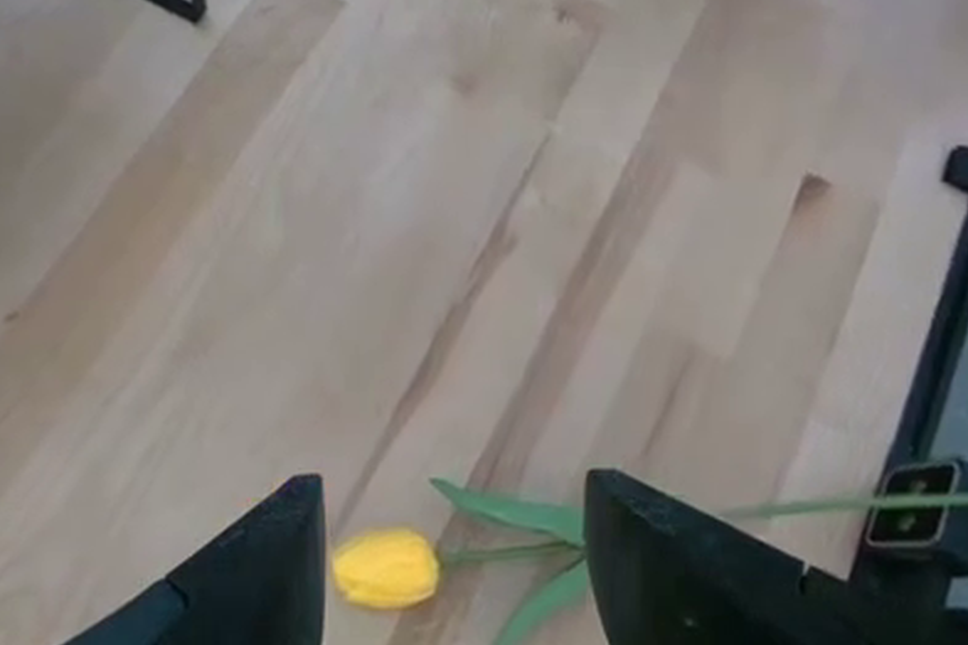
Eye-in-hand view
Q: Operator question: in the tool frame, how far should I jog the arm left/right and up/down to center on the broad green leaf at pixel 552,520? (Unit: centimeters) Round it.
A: Right 7 centimeters, down 15 centimeters
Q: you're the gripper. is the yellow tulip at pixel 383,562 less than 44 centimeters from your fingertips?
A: Yes
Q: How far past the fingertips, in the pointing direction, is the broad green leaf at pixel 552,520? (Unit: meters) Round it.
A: Around 0.23 meters
